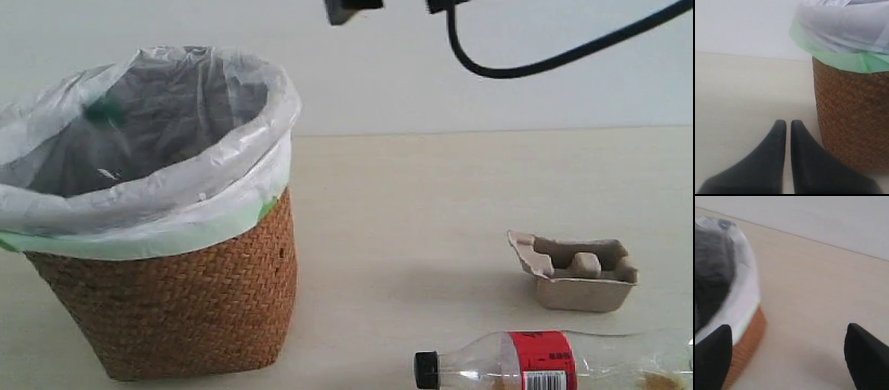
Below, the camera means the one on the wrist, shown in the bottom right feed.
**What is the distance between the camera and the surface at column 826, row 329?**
46.0 cm.

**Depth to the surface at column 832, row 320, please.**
46.9 cm.

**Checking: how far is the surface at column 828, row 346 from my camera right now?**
44.2 cm.

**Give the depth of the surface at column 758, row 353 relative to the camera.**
44.3 cm.

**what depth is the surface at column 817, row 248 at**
57.0 cm.

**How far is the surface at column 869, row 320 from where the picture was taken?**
46.4 cm.

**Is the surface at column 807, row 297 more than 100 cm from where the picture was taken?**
No.

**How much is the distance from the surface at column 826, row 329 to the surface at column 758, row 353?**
16.1 cm.

